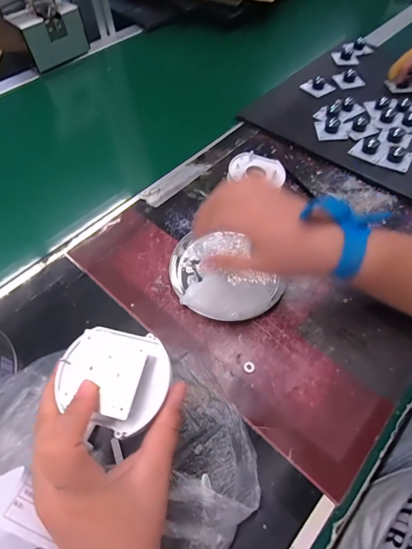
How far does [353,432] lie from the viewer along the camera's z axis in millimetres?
273

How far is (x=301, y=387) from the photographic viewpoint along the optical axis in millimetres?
294

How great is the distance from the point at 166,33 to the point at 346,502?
90.7 centimetres

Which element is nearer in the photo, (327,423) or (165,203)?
(327,423)

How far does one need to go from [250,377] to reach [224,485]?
0.294 ft

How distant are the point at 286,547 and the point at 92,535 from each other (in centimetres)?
15.2

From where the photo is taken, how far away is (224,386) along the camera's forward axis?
0.296 m

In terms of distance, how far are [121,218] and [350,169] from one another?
0.319 m

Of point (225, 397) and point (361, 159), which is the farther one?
point (361, 159)

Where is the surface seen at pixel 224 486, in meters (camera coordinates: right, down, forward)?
(0.015, 0.171, 0.256)

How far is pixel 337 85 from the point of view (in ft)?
1.826

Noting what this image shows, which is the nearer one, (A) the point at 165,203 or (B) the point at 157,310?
(B) the point at 157,310

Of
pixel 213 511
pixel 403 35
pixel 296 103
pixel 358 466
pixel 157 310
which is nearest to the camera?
pixel 213 511

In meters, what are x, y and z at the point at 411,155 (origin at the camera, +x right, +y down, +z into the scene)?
(0.289, -0.168, 0.445)

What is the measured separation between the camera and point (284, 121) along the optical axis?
19.11 inches

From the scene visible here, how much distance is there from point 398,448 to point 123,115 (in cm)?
95.1

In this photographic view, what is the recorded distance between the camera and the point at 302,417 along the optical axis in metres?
0.281

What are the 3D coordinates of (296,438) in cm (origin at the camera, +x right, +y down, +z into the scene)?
(7.8, 14.2, 27.2)

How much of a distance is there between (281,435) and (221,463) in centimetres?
5.6

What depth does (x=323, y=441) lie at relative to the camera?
0.270 m

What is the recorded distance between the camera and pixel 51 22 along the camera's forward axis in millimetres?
590

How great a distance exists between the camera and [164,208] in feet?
1.369

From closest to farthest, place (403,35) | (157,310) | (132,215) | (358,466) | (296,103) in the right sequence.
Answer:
(358,466) → (157,310) → (132,215) → (296,103) → (403,35)
